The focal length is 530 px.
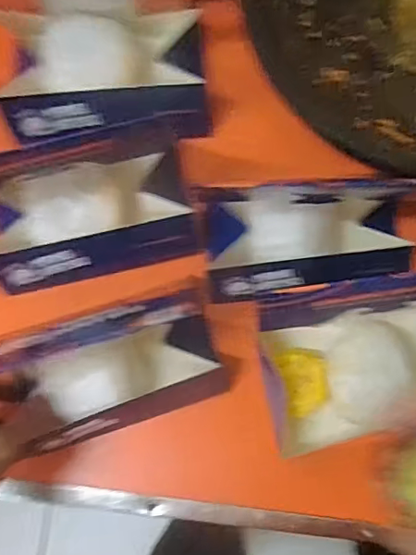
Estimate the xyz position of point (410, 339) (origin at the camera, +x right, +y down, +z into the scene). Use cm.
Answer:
(17.0, 5.3, 42.4)

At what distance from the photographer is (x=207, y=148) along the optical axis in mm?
505

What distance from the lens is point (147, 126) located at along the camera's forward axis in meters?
0.50

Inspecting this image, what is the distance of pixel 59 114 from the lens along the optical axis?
0.49 metres

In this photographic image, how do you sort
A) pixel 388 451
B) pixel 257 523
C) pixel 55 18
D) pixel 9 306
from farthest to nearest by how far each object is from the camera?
1. pixel 9 306
2. pixel 55 18
3. pixel 257 523
4. pixel 388 451

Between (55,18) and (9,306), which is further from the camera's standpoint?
(9,306)

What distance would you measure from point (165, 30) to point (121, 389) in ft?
0.98

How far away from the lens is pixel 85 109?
49.1cm

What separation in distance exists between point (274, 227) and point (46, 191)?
18.5 centimetres

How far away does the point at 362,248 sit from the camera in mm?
450

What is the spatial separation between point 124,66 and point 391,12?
240mm

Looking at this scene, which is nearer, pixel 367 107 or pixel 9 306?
pixel 367 107

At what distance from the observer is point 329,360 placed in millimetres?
421

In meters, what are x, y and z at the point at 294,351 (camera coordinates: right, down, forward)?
(0.072, 0.063, 0.428)

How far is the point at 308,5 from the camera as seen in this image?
0.48 meters

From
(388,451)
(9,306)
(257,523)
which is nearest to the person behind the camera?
(388,451)

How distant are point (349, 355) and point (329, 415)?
5.2 centimetres

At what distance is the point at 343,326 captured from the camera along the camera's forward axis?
1.371ft

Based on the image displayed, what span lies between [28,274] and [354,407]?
0.29 meters

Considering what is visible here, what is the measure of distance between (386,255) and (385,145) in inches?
3.66

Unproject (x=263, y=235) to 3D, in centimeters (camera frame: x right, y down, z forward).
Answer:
(4.9, -3.3, 45.3)

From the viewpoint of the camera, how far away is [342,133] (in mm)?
470

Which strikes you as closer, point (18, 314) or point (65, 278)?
point (65, 278)
